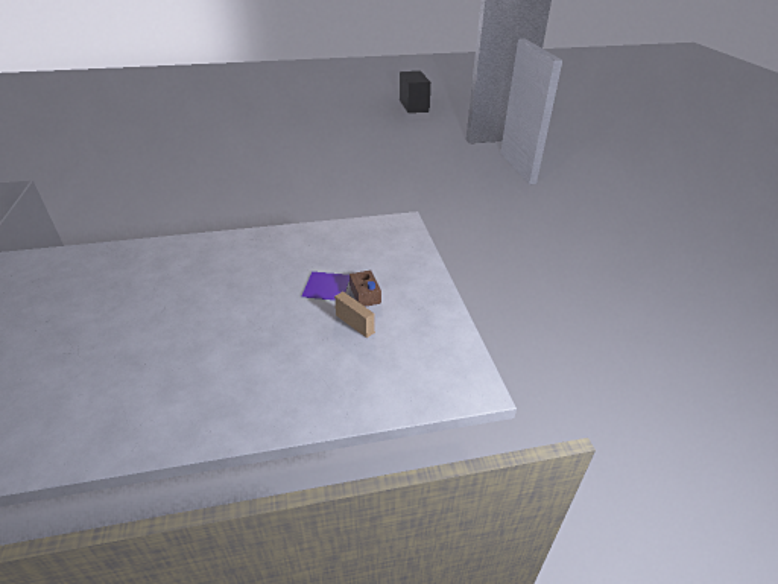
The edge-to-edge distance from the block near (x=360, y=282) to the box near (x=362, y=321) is 2.9 centimetres.
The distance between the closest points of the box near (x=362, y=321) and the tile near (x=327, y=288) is 3.2 centimetres.
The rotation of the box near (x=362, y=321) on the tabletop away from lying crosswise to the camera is 45 deg.
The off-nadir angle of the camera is 51 deg.
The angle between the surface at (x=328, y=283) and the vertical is 90 deg.
